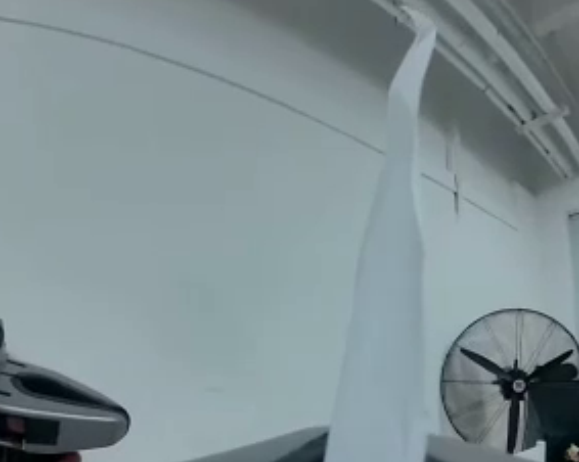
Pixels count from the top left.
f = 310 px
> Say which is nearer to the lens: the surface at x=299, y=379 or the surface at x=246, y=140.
The surface at x=299, y=379.
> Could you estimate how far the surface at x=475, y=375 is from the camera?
Approx. 4.4 ft.
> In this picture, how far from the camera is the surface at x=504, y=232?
Approx. 6.4 ft.
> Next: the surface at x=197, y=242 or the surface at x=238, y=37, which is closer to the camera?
The surface at x=197, y=242.
